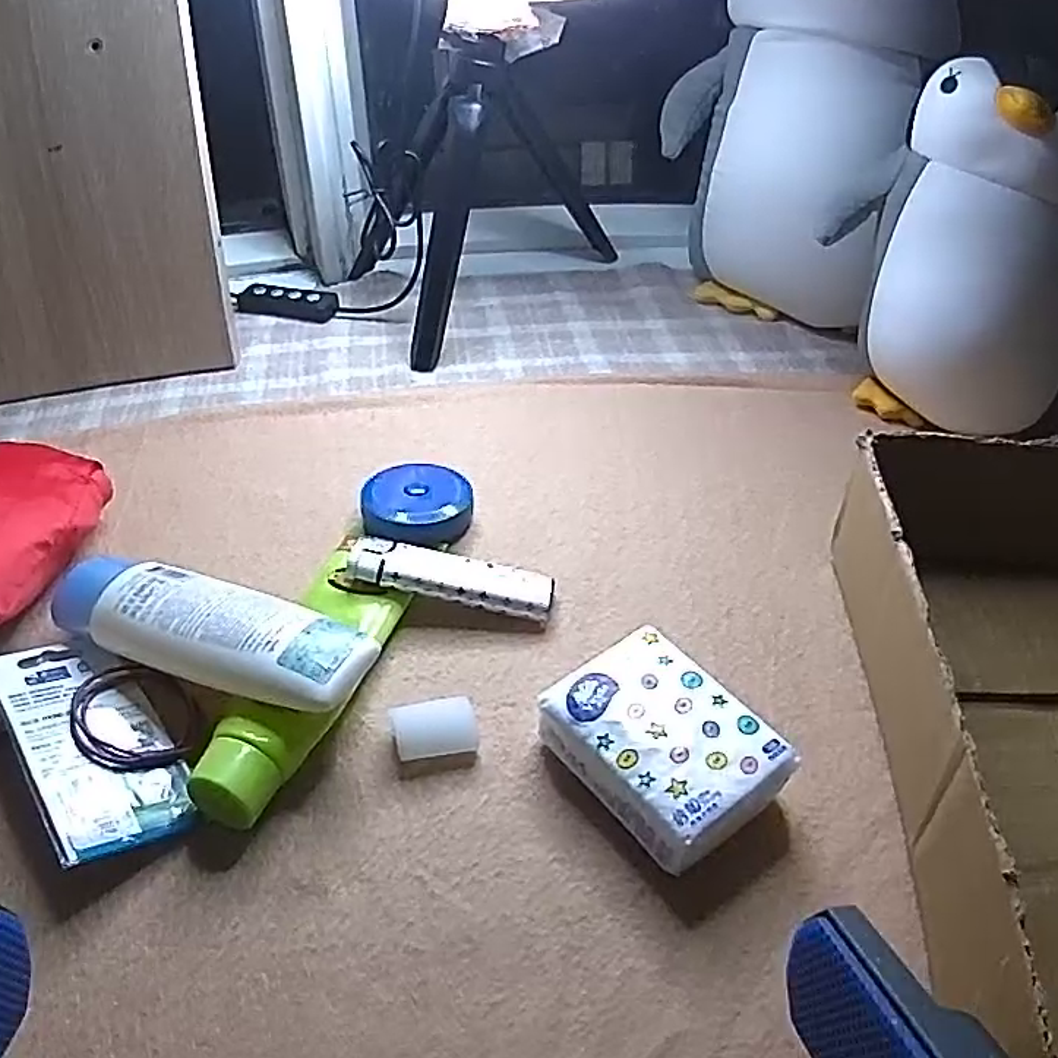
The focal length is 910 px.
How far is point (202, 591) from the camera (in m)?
0.335
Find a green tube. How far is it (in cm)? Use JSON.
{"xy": [275, 741], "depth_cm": 30.4}
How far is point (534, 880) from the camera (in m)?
0.285
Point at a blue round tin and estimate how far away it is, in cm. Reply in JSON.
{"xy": [419, 501], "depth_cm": 39.2}
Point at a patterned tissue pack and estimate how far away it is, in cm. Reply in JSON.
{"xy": [665, 747], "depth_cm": 27.9}
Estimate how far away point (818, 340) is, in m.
0.496
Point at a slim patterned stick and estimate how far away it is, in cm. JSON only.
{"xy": [452, 578], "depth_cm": 35.6}
